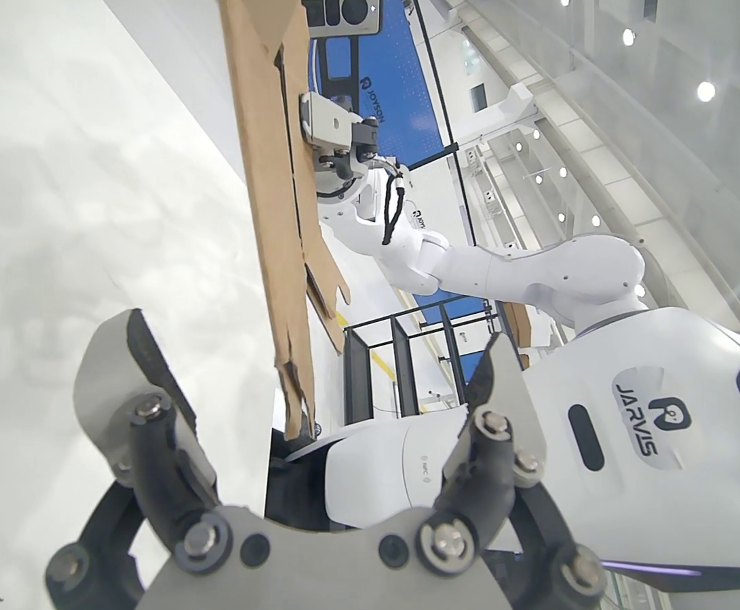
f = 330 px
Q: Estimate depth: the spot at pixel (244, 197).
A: 59 cm.
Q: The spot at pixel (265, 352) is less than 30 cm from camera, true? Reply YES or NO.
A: NO.
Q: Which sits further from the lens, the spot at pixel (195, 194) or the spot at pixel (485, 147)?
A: The spot at pixel (485, 147).
